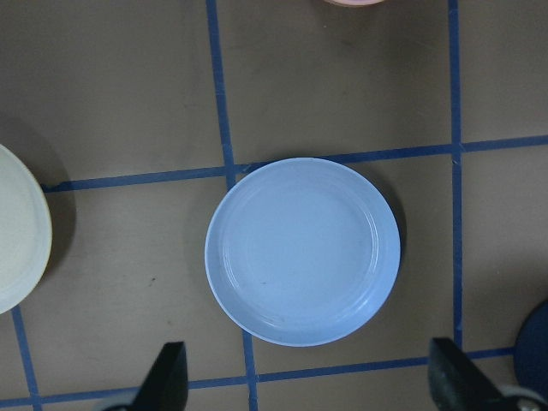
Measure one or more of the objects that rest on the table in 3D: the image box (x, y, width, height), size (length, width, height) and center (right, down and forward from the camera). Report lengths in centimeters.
- white plate: [205, 158, 195, 188]; [19.8, 19.6, 1.8]; [3.0, 5.1, 42.2] cm

